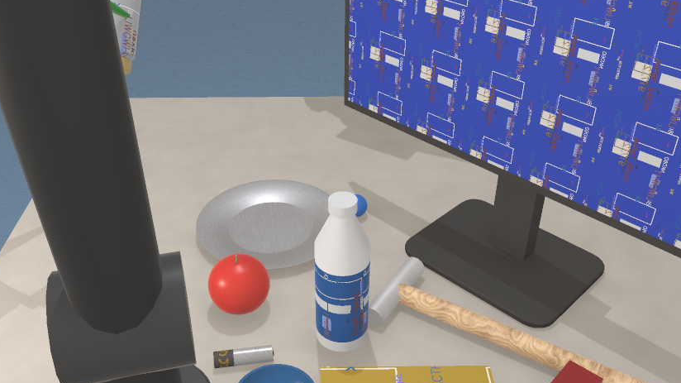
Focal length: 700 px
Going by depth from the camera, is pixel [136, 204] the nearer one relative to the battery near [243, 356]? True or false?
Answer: True.
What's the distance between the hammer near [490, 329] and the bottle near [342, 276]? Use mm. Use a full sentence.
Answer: The vector from the hammer near [490, 329] to the bottle near [342, 276] has a length of 191 mm.
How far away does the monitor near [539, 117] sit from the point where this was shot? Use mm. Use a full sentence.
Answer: The monitor near [539, 117] lies at roughly 798 mm from the camera.
